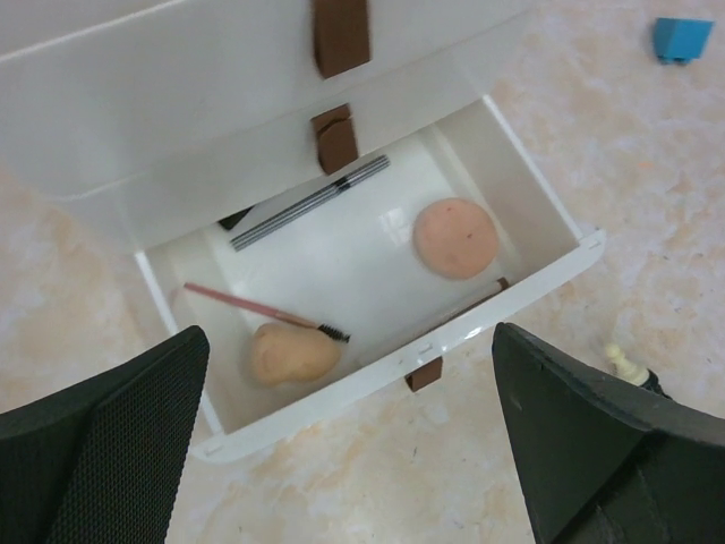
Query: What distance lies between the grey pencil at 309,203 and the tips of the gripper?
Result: About 215 mm.
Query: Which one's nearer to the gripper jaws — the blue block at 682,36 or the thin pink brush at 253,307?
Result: The thin pink brush.
